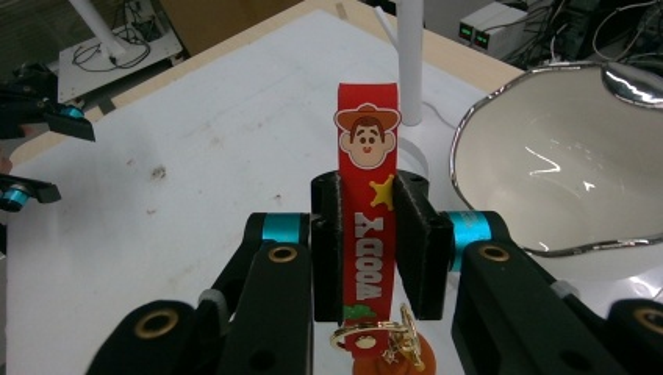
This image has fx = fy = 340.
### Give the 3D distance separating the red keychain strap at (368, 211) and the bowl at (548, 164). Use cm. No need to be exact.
21 cm

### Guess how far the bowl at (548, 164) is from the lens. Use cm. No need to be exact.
25 cm

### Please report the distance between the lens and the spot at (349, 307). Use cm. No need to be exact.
12 cm

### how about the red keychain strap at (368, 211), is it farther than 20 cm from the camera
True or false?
false

